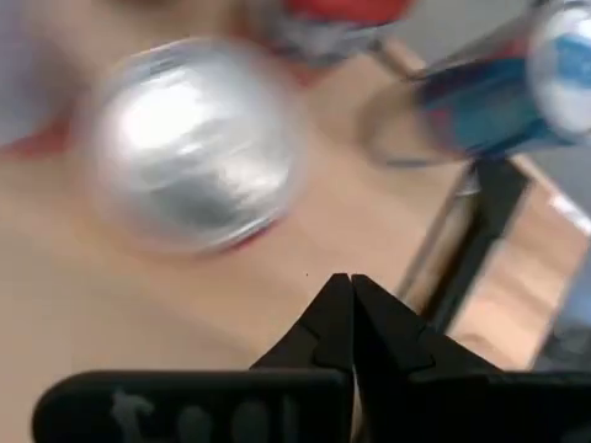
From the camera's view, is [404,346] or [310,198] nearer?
[404,346]

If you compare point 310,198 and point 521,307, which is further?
point 521,307

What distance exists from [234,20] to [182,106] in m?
0.14

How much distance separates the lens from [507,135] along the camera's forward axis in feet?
0.50

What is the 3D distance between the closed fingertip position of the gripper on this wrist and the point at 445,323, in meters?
0.25

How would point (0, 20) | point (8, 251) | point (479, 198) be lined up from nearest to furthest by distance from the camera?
1. point (0, 20)
2. point (8, 251)
3. point (479, 198)

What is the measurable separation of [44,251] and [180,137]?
0.546ft

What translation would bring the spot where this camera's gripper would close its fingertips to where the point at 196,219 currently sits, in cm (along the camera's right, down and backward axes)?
(-4.2, -2.0, -0.2)

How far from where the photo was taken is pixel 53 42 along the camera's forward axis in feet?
0.66

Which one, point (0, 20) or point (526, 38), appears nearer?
point (0, 20)

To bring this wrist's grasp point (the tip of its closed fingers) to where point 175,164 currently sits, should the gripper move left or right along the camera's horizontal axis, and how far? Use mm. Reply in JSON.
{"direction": "left", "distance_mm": 47}

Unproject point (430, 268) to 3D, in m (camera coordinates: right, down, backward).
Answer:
(0.111, 0.039, -0.323)

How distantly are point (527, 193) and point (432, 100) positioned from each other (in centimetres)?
20.2

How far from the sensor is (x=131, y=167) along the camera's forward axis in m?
0.10

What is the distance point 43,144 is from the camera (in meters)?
0.20

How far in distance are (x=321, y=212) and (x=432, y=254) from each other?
12.4 cm

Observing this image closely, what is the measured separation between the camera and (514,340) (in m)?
0.36

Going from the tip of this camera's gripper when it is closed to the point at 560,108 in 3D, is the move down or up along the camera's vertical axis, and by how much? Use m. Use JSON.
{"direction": "up", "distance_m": 0.057}

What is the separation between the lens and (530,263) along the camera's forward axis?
0.36 meters

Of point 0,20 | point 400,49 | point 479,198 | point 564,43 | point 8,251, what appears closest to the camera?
point 0,20

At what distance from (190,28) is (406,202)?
0.551ft

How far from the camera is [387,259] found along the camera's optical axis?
266 millimetres

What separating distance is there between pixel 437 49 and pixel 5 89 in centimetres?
26.1

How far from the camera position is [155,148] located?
10.5 centimetres

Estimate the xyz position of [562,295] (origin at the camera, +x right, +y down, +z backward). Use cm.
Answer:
(26.3, 7.4, -37.9)

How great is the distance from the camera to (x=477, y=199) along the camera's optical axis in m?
0.33

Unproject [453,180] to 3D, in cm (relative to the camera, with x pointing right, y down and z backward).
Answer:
(11.2, -2.9, -27.7)
